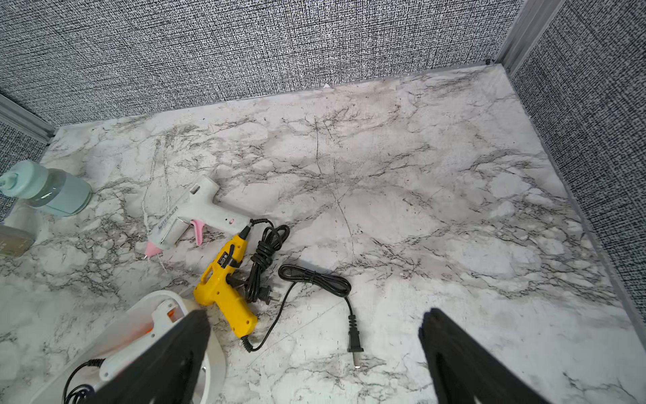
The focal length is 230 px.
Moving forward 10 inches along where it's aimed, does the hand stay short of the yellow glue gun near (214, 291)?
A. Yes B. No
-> B
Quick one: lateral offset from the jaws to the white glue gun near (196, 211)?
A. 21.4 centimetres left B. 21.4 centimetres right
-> A
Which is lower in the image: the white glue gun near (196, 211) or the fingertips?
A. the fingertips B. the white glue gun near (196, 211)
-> A
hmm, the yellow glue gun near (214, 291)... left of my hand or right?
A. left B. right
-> A
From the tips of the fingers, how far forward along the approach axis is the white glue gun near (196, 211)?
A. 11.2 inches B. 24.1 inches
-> A
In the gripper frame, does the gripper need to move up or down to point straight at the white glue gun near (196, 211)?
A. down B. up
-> A
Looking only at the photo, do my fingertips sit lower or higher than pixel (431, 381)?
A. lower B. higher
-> B
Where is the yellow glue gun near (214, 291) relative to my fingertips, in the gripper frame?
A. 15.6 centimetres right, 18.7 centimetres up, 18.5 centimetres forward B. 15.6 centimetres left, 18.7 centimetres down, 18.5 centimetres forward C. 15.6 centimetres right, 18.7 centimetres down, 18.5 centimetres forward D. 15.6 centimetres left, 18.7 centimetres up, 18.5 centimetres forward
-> B
